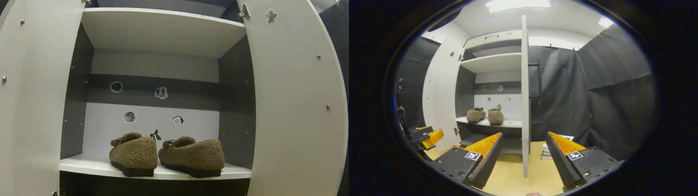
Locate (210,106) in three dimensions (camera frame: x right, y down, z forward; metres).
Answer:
(0.135, 0.035, 0.737)

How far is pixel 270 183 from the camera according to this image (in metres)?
0.370

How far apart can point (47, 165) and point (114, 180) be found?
0.355 metres

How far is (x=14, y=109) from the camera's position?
19.5cm

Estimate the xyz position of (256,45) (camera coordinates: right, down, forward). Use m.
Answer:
(0.225, -0.161, 0.486)

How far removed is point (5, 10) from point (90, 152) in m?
0.593

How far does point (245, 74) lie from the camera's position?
0.565 meters

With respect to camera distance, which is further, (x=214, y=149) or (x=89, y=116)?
(x=89, y=116)

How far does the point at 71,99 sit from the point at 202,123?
0.460 metres

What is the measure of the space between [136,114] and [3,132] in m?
0.516

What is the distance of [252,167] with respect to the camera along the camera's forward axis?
0.458 m

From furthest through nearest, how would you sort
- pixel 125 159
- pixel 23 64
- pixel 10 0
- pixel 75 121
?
pixel 75 121 > pixel 125 159 > pixel 23 64 > pixel 10 0

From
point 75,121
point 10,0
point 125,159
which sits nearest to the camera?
point 10,0

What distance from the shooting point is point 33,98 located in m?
0.254

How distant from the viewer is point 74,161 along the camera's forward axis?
0.431 m

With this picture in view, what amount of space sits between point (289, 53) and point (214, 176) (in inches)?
13.19

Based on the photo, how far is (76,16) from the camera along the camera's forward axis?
1.345 ft

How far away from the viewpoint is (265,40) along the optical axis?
1.459 ft

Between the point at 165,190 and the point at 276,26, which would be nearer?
the point at 276,26

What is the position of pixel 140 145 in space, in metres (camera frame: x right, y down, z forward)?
(-0.060, 0.098, 0.344)

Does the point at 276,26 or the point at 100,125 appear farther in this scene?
the point at 100,125

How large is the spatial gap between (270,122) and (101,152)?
1.792 ft

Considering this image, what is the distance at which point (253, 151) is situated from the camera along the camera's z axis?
47.6 cm
